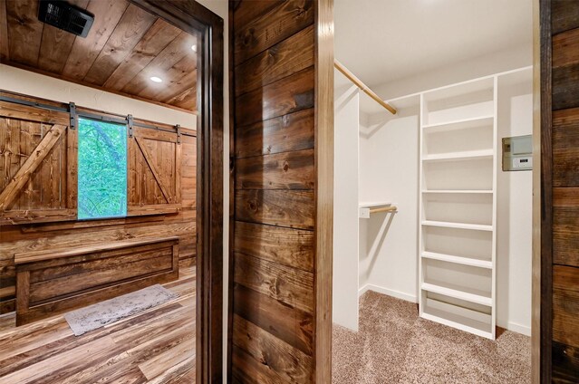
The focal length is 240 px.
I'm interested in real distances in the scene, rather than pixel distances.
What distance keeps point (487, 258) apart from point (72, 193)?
4.51 metres

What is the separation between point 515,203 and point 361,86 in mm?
1744

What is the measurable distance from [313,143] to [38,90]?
11.1 ft

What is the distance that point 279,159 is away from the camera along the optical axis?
3.71 ft

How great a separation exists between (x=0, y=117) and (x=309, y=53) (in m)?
3.32

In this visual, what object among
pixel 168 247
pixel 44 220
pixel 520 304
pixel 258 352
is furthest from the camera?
pixel 168 247

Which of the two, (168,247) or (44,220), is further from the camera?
(168,247)

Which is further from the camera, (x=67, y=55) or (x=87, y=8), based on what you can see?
(x=67, y=55)

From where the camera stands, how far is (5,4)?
168 cm

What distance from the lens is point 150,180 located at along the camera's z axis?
11.5ft

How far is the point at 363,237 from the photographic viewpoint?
9.85ft

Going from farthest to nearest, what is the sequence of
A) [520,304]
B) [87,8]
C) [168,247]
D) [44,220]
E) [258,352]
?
[168,247]
[44,220]
[520,304]
[87,8]
[258,352]

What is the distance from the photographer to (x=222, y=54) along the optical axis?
51.2 inches

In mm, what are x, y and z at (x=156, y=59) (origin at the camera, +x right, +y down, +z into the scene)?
(-1337, -1333, 2423)

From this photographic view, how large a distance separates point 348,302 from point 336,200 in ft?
3.07

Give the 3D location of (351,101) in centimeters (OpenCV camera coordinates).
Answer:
(56, -82, 220)

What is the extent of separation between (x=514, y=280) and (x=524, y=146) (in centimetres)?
121

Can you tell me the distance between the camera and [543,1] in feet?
2.19

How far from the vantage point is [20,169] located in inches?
99.7

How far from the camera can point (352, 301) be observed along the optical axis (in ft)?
7.14

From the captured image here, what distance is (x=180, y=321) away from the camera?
2408 mm

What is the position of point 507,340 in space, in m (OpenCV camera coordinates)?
(1.84, 1.25, 2.02)

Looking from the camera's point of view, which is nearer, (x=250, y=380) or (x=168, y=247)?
(x=250, y=380)
